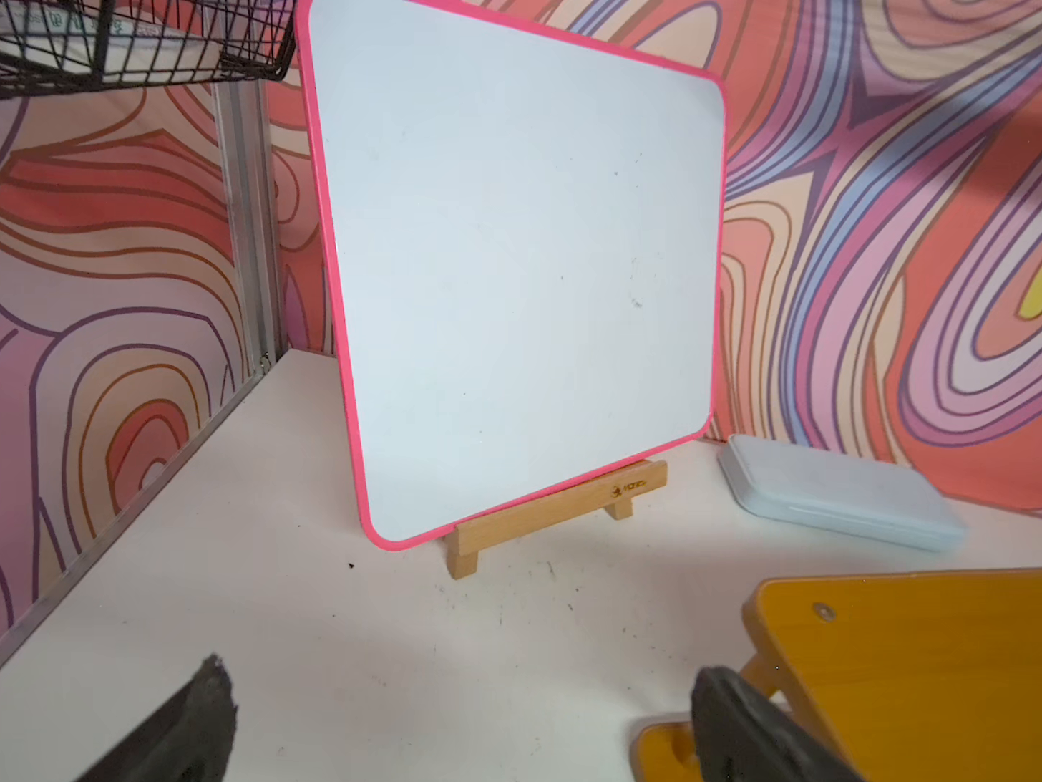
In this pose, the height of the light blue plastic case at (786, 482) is 30 millimetres.
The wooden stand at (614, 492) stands 60 millimetres high.
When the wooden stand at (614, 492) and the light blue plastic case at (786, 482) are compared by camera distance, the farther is the light blue plastic case.
